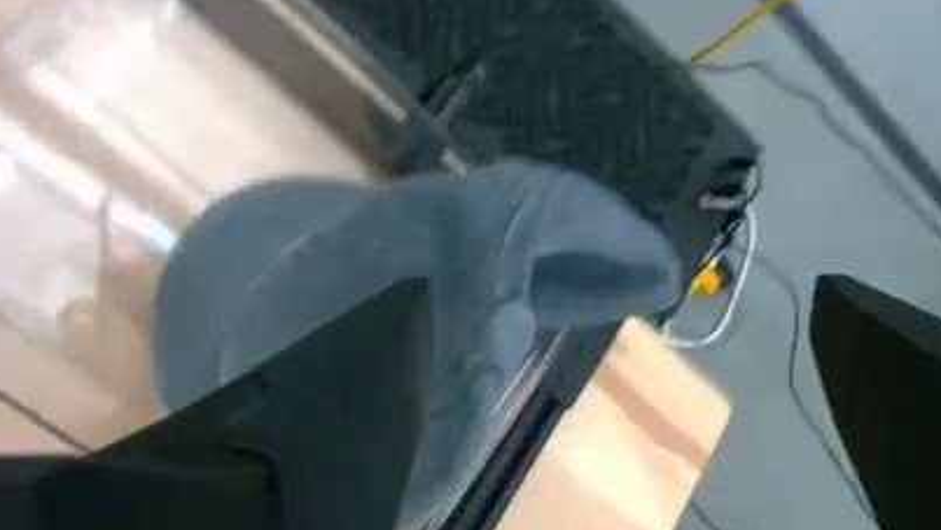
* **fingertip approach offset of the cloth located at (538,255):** 8.0 cm
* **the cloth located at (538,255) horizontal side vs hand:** Left
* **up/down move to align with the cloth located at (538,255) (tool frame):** 3.1 cm down
